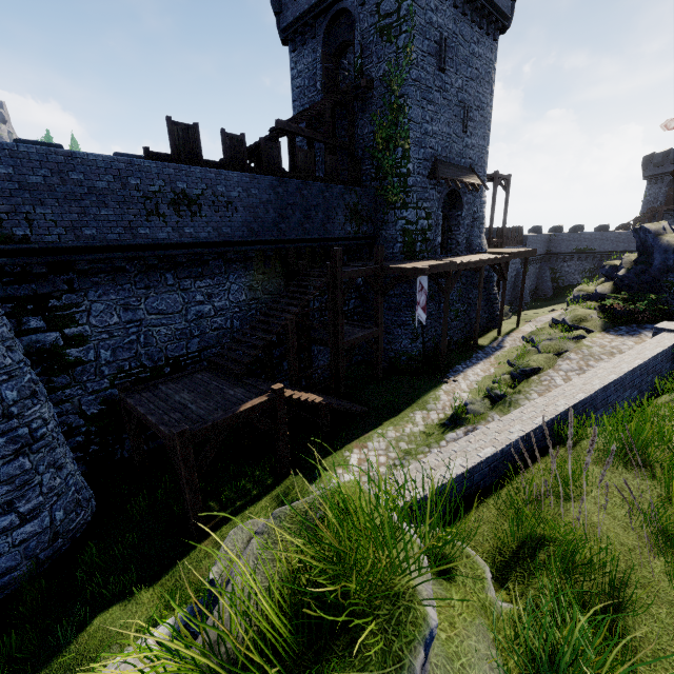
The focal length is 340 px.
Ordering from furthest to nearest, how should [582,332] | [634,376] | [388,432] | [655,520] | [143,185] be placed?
[582,332]
[388,432]
[143,185]
[634,376]
[655,520]

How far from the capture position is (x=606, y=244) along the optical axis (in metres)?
45.6

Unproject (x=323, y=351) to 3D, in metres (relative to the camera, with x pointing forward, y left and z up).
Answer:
(19.44, 0.76, -0.82)

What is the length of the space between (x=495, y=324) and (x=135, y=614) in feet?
86.9

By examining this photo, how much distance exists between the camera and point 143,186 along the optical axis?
35.6ft

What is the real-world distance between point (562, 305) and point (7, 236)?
4560 cm

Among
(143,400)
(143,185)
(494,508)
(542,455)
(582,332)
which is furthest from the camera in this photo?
(582,332)

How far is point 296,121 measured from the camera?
16.6 metres

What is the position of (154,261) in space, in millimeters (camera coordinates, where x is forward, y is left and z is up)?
(11570, 6273, 2585)

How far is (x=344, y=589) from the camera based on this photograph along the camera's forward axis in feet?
6.58

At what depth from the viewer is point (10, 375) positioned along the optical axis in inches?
303

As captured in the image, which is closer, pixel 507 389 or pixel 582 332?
pixel 507 389

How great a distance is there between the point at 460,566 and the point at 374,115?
69.3 feet

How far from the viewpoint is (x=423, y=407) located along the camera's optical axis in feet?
49.4

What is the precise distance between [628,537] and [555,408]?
2850 mm

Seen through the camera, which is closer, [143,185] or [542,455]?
[542,455]

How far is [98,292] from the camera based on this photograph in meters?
10.8

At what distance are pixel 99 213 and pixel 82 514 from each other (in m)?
8.62

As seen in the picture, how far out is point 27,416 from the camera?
26.2 feet

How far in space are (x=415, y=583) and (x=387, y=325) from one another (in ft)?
57.5

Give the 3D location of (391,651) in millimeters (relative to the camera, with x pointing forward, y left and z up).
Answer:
(1839, -296, -1715)

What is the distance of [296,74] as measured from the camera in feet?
73.4

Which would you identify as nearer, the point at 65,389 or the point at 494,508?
the point at 494,508
